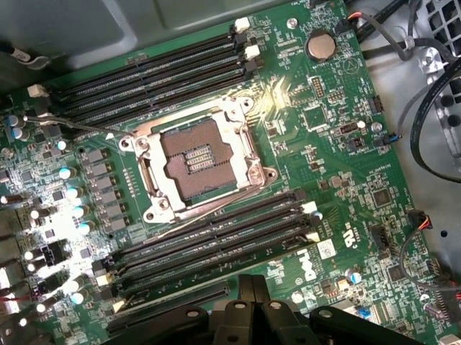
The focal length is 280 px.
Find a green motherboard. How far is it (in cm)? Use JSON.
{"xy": [297, 85], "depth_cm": 21.3}
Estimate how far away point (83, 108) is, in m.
0.20
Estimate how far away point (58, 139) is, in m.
0.21
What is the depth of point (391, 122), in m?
0.23
